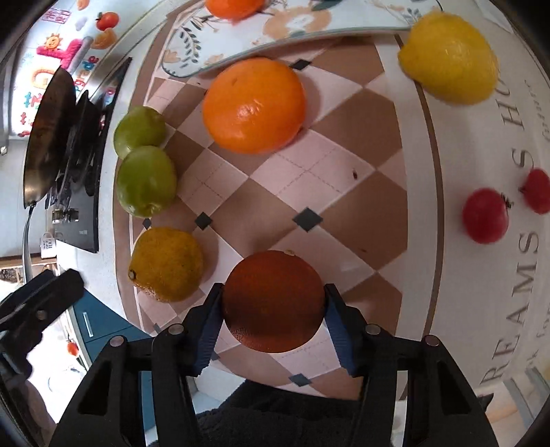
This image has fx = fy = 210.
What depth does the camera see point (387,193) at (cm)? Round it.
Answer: 11 cm
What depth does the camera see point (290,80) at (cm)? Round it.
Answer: 9 cm
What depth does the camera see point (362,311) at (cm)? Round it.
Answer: 12 cm
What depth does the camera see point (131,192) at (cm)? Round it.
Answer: 13 cm
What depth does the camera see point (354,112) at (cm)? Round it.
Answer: 11 cm
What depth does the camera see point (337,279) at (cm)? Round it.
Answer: 12 cm
